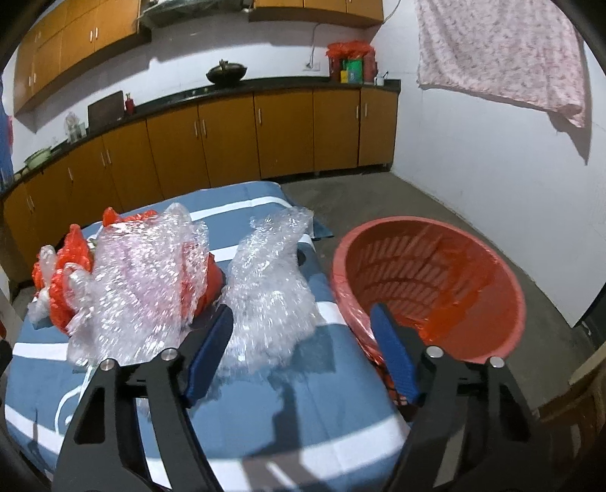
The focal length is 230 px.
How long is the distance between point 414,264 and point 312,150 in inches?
57.64

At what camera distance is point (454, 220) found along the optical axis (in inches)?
50.90

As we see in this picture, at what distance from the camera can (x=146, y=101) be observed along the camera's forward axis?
4.587 ft

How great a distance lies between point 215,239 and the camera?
32.8cm

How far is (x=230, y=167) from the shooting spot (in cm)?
153.9

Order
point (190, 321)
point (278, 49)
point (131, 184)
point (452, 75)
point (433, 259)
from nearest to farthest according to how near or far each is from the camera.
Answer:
point (190, 321)
point (433, 259)
point (452, 75)
point (131, 184)
point (278, 49)

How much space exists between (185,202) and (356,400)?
0.464 m

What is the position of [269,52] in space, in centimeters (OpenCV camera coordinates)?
(-29.5, -169.2, 150.5)

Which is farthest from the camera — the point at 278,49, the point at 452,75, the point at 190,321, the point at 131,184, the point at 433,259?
the point at 278,49

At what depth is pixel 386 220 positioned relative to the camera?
35.5cm

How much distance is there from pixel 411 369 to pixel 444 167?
66.18 inches

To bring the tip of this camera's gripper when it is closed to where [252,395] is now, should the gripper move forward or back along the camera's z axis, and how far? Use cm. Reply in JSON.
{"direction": "forward", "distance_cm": 2.3}

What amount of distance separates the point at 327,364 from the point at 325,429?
57 mm

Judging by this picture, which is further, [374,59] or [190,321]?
[374,59]

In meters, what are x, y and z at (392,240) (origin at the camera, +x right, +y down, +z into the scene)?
(0.151, -0.009, 0.375)

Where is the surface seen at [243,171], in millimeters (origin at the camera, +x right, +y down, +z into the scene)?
(-431, -541, 1587)

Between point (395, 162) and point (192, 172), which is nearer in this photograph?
point (192, 172)

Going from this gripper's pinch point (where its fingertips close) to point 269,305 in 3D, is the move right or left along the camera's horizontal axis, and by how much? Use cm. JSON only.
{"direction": "left", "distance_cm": 2.8}

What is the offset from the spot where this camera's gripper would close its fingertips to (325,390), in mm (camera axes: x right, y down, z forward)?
(16, 75, 26)

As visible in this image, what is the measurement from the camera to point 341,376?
0.541ft

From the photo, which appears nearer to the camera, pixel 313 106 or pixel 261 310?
pixel 261 310

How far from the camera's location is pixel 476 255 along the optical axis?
305 millimetres

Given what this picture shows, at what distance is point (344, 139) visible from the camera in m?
1.656

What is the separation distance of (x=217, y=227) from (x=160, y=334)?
0.231 m

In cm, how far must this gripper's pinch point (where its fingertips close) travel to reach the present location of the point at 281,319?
5.0

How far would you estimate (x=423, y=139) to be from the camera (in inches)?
56.87

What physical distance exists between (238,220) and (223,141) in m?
1.320
